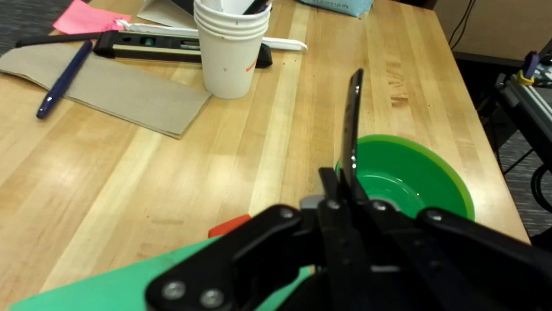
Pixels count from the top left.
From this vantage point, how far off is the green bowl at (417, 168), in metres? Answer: 0.325 metres.
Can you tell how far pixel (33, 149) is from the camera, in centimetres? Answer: 32.7 centimetres.
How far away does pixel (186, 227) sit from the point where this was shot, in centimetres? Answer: 29.7 centimetres.
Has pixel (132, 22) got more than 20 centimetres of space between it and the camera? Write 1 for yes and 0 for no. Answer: 1
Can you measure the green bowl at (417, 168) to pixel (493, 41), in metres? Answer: 1.077 metres.
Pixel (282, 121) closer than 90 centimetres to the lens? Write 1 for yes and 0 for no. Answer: 1
